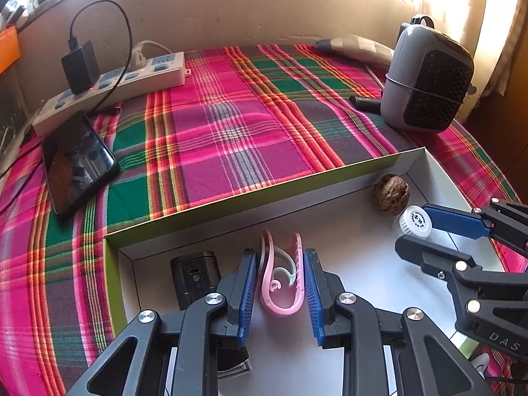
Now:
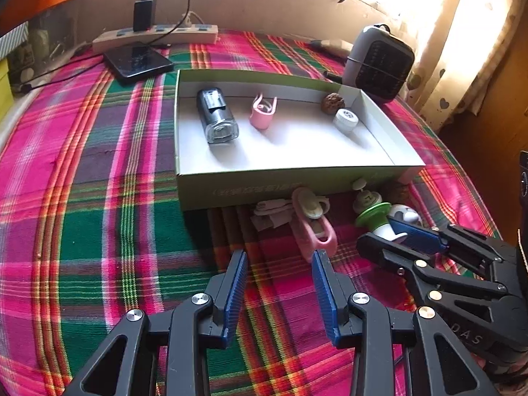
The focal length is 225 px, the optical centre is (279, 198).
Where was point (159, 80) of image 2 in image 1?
[101, 207]
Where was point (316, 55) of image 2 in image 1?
[329, 63]
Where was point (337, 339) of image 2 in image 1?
on the gripper
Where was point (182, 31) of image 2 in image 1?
[132, 79]
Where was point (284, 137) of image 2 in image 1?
hidden
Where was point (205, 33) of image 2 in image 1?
[164, 73]
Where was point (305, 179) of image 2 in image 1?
out of view
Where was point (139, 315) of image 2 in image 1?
on the gripper
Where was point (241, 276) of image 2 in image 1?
on the gripper
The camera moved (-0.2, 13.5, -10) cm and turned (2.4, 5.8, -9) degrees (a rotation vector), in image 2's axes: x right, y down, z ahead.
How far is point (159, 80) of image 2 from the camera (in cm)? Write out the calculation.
Match in image 1: (101, 207)
Lens distortion: too large to triangulate
Depth by eye ≈ 21.8 cm
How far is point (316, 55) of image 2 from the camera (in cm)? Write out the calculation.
Match in image 1: (329, 63)
Lens distortion: too large to triangulate
Depth by eye ≈ 45.1 cm
